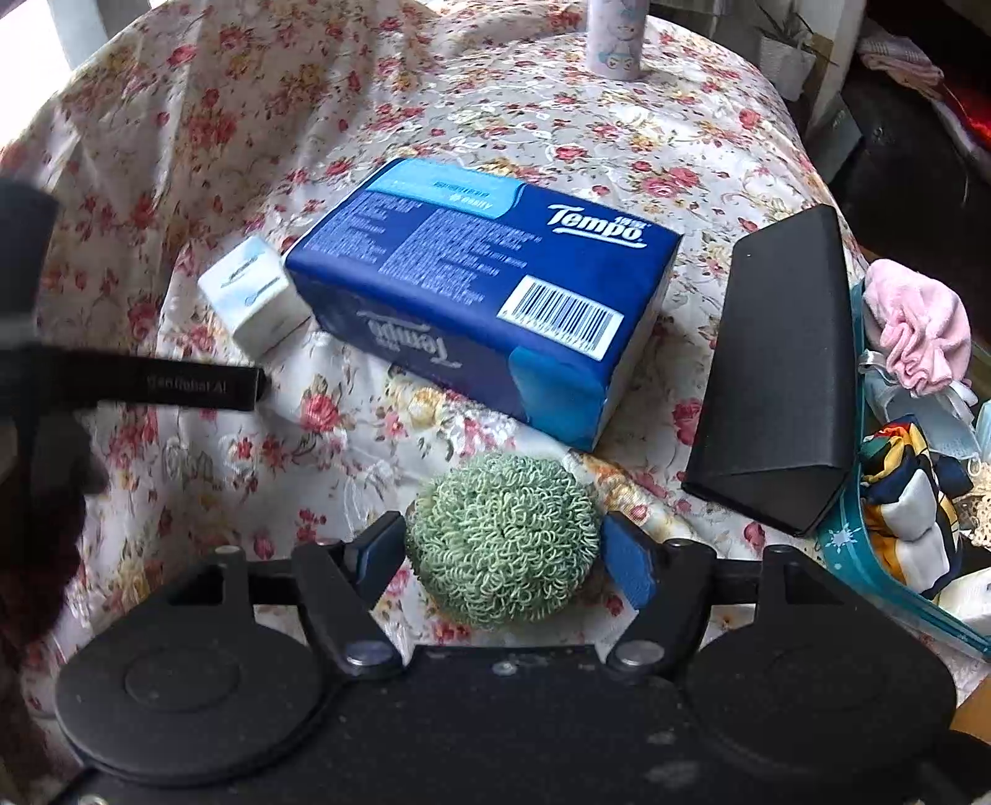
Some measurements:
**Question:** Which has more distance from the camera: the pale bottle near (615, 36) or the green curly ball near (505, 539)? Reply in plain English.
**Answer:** As for the green curly ball near (505, 539) and the pale bottle near (615, 36), the farther away is the pale bottle.

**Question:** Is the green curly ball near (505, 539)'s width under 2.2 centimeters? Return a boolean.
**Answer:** False

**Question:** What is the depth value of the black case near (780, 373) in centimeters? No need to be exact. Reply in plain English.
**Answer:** The scene depth at the black case near (780, 373) is 16 centimeters.

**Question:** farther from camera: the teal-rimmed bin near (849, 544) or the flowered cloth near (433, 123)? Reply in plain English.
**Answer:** Of the teal-rimmed bin near (849, 544) and the flowered cloth near (433, 123), the more distant from the viewpoint is the flowered cloth.

